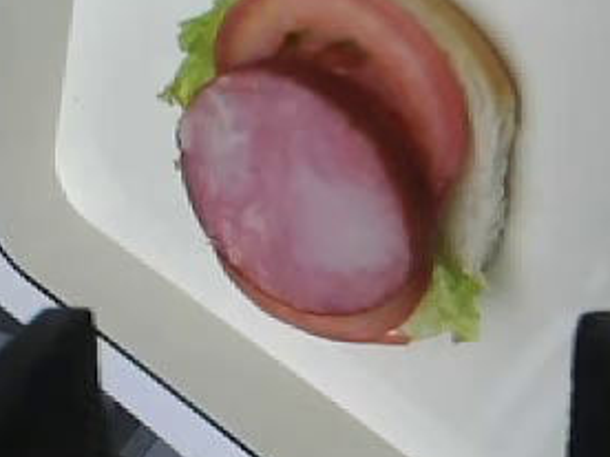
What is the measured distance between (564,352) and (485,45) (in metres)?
0.078

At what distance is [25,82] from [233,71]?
109 millimetres

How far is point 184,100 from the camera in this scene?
270 mm

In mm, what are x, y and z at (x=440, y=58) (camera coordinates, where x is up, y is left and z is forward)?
(35, -28, 220)

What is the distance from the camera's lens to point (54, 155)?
0.344 m

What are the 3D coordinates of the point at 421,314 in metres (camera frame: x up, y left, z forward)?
(-0.020, -0.027, 0.250)

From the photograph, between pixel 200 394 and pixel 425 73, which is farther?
pixel 200 394

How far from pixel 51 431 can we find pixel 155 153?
21.7 cm

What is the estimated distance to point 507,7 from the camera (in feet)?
0.744

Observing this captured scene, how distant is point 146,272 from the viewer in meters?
0.339

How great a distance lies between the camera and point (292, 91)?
224 millimetres

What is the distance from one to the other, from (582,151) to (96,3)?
0.148 meters

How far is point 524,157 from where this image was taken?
0.241 metres

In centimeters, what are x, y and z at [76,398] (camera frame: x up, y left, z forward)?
(-1.7, 2.3, 11.1)

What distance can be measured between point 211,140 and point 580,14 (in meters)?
0.086

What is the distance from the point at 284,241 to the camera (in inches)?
9.63

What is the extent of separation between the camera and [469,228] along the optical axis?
24.0 centimetres

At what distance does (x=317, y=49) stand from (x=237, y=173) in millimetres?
34

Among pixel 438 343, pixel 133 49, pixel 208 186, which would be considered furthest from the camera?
pixel 133 49

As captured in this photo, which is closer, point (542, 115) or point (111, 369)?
point (542, 115)

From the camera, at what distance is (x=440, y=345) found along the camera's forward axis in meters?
0.282

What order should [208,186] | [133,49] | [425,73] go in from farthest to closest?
[133,49] → [208,186] → [425,73]

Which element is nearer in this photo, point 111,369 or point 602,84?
point 602,84
